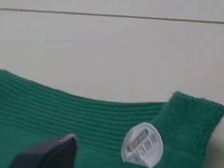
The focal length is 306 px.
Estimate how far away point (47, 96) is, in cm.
19.2
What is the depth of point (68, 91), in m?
0.21
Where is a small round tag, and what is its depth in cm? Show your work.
Position in the image: (140, 145)
Edge pixels: (138, 164), (149, 122)
Apparent size = sqrt((149 - 138)**2 + (164 - 122)**2) = 43 px
Actual size ~ 2.0 cm
Depth = focal length * actual size / apparent size = 306 * 2.0 / 43 = 14.2 cm
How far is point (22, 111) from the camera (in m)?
0.18
